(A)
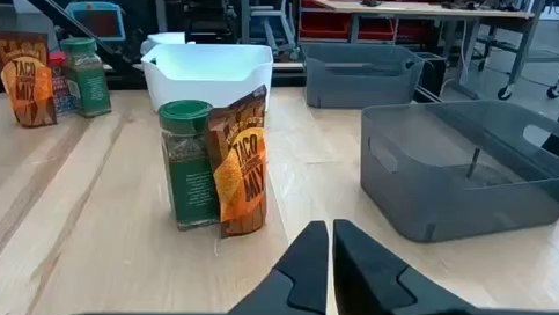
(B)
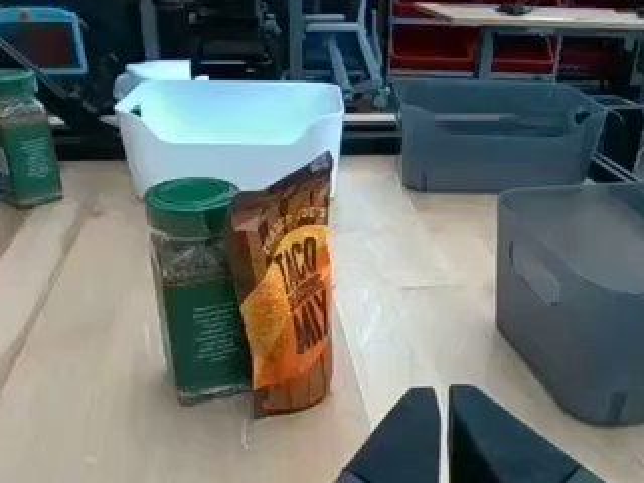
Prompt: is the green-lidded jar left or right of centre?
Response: Left

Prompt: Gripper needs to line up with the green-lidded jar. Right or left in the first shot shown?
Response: Left

